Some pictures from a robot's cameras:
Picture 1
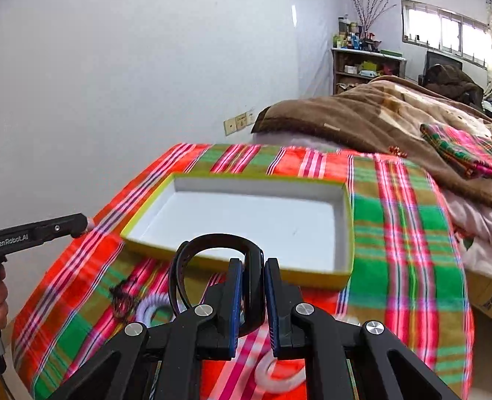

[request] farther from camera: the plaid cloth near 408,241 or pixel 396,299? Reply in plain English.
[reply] The plaid cloth near 408,241 lies farther out.
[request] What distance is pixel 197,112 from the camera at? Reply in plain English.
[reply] About 108.1cm from the camera.
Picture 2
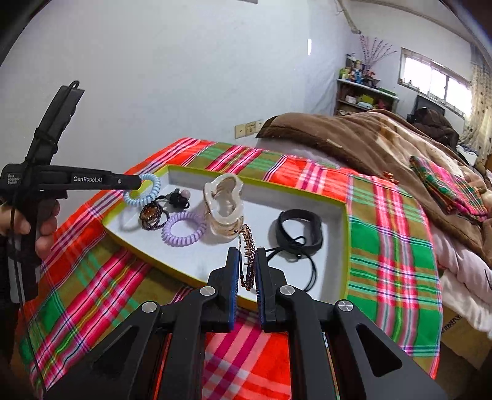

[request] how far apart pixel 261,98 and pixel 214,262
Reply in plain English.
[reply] It's about 124.0cm.
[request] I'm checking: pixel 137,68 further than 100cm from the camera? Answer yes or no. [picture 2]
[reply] no
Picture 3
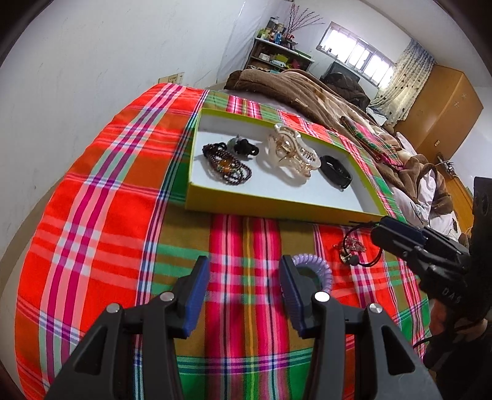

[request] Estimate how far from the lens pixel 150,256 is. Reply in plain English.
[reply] Roughly 13.0cm.
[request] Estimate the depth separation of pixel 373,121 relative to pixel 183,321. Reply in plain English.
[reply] 132.8cm.
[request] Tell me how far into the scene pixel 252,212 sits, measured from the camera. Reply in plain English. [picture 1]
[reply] Maybe 31.4cm.
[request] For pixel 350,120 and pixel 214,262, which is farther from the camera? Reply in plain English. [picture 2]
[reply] Pixel 350,120.
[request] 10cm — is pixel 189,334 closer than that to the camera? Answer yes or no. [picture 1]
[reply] yes
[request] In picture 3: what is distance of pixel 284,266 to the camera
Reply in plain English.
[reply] The depth is 10.4cm.
